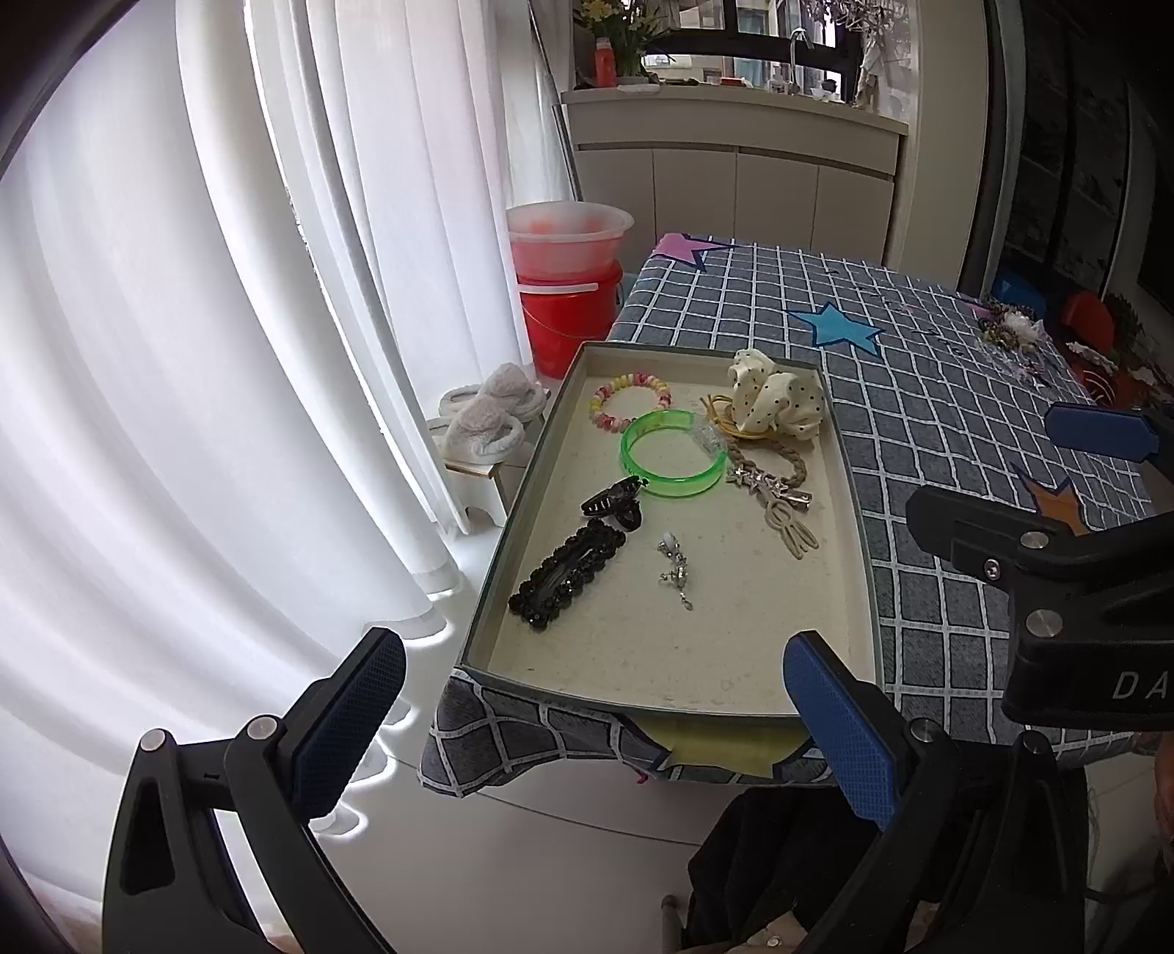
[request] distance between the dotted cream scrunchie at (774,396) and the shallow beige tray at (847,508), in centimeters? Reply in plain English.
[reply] Between the dotted cream scrunchie and the shallow beige tray, the distance is 9.2 cm.
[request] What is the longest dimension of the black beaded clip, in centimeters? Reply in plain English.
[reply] Judging from the image, the black beaded clip is about 7.8 cm long.
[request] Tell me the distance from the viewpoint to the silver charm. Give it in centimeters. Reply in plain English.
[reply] Seen from the camera, the silver charm lies at a depth of 26.1 cm.
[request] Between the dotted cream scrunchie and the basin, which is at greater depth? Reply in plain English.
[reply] Of the dotted cream scrunchie and the basin, the one sitting further away is the basin.
